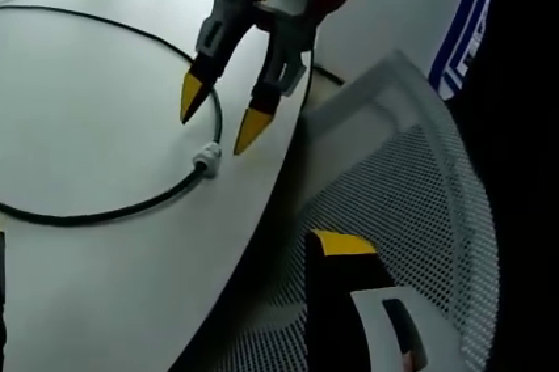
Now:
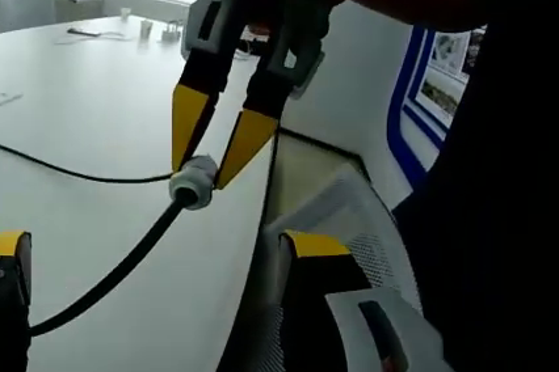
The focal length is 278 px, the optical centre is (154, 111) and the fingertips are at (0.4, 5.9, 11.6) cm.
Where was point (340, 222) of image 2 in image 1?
[388, 101]
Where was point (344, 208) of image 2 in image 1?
[392, 88]
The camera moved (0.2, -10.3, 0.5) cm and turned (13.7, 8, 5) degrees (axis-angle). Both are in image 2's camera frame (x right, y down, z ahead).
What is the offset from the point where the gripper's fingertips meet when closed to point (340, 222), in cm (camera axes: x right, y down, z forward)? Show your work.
Match in image 1: (388, 101)
Lens distortion: too large to triangulate
Estimated depth ≈ 25.3 cm
Right of the camera ≈ 21.8 cm
Down from the camera ≈ 13.0 cm
From the fingertips = (right, down, depth) - fingertips = (21.8, 13.0, 25.3) - (0.4, 5.9, 11.6) = (21.4, 7.1, 13.7) cm
Would closing now pinch that exact spot? no
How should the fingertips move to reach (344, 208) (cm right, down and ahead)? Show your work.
Match in image 1: (392, 88)
Lens distortion: too large to triangulate
Estimated depth ≈ 25.8 cm
Right of the camera ≈ 22.5 cm
Down from the camera ≈ 11.6 cm
From the fingertips = (right, down, depth) - fingertips = (22.5, 11.6, 25.8) - (0.4, 5.9, 11.6) = (22.1, 5.7, 14.2) cm
Would closing now pinch that exact spot? no
